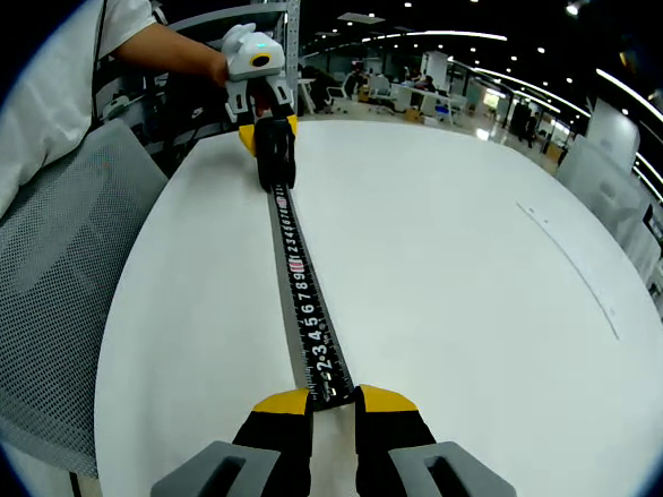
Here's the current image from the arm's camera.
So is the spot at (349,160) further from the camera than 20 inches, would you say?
No

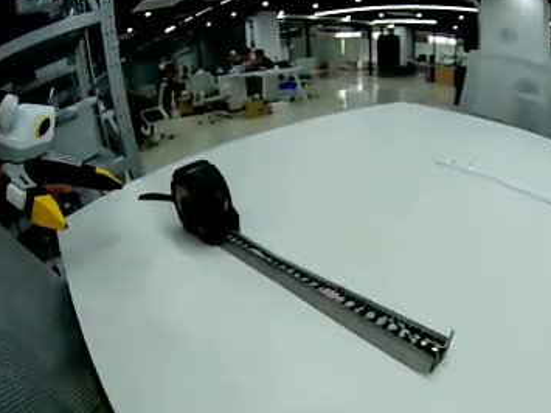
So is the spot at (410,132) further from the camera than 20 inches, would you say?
Yes

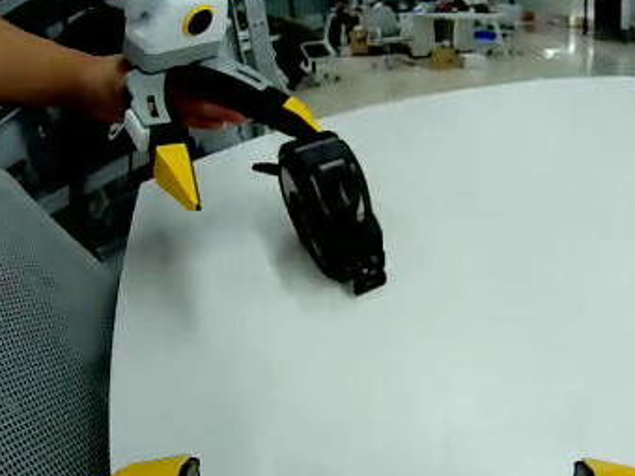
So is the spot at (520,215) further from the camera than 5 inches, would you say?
Yes

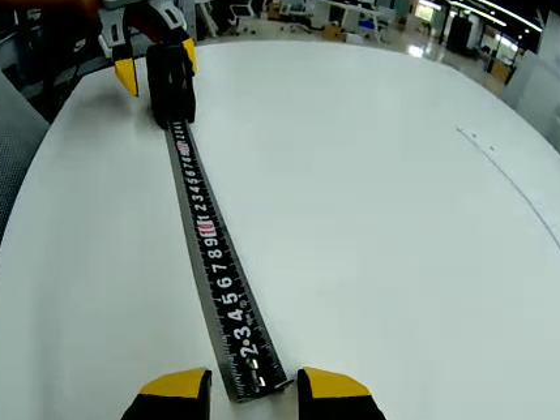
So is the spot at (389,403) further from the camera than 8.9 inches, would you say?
No

